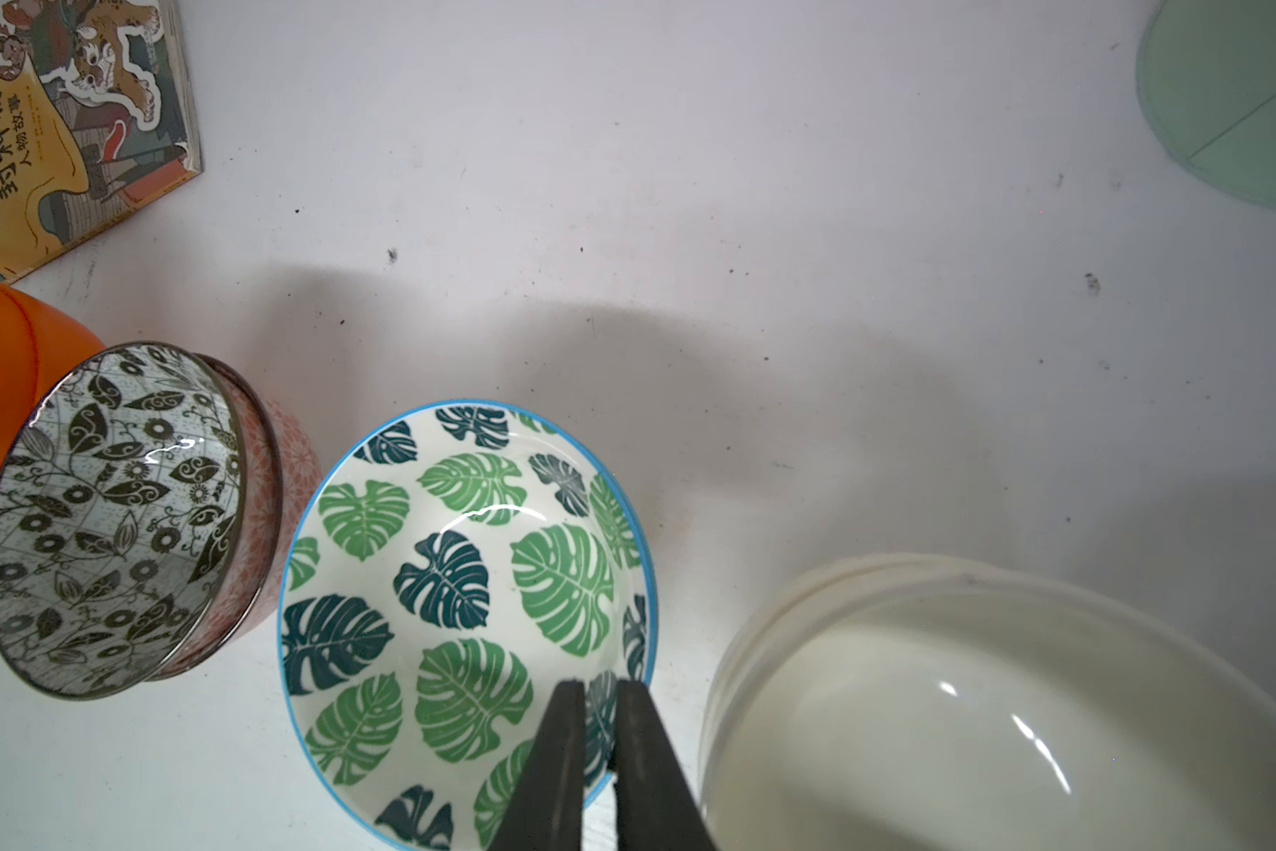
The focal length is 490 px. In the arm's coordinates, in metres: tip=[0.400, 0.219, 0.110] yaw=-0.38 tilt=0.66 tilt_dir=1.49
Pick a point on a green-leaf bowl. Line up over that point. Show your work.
Green-leaf bowl: at (464, 586)
Going straight down, the gripper lands at: (626, 649)
Error right in the picture ≈ -0.071 m
Error up in the picture ≈ 0.008 m
Picture right, in the arm's axes = (cos(yaw), sin(yaw)) = (cos(-0.38), sin(-0.38)) = (0.929, -0.371)
Picture up, in the arm's axes = (-sin(yaw), cos(yaw)) = (0.371, 0.929)
Move = error right × picture right + error up × picture up = -0.071 × (0.929, -0.371) + 0.008 × (0.371, 0.929) = (-0.063, 0.034) m
Target = tip + move = (0.400, 0.219) + (-0.063, 0.034) = (0.337, 0.253) m
Distance to move = √((-0.063)² + 0.034²) = 0.072 m
Already lined up (within 0.02 m)? 0.072 ≥ 0.02, so no
